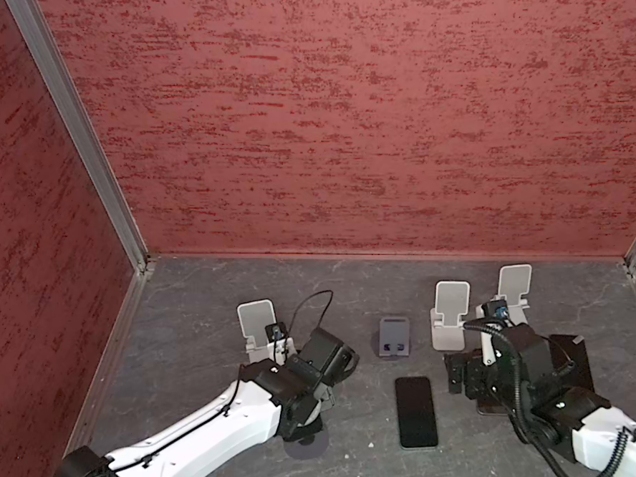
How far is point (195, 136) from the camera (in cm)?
101.6
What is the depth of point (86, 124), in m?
0.983
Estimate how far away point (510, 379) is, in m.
0.647
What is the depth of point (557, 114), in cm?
97.2
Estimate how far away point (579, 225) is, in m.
1.185
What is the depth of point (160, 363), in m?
1.050
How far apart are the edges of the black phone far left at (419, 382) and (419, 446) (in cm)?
12.6
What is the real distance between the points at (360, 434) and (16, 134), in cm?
76.3
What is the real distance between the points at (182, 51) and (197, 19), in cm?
6.6
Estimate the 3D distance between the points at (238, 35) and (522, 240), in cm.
74.7
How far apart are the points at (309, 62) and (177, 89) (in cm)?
24.9
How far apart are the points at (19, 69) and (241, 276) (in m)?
0.552
